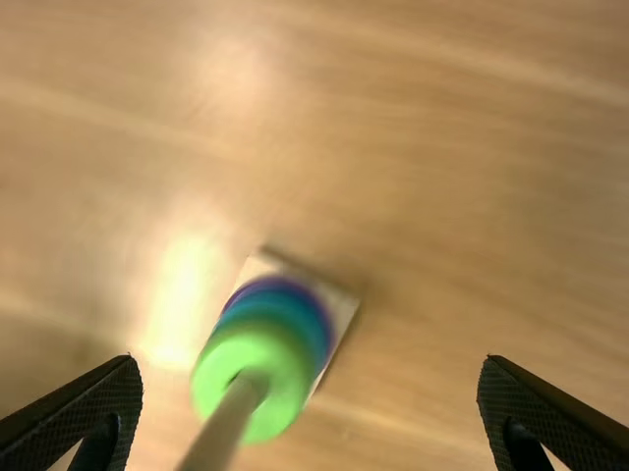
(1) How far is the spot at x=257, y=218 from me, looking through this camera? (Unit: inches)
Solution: 11.2 in
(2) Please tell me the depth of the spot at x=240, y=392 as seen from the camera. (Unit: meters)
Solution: 0.155 m
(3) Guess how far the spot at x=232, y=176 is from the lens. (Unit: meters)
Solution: 0.284 m
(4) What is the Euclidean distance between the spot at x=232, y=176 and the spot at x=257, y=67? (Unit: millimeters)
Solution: 82 mm
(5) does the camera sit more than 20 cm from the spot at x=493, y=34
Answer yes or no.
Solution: yes
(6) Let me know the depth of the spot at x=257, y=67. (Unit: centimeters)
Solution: 27.9 cm
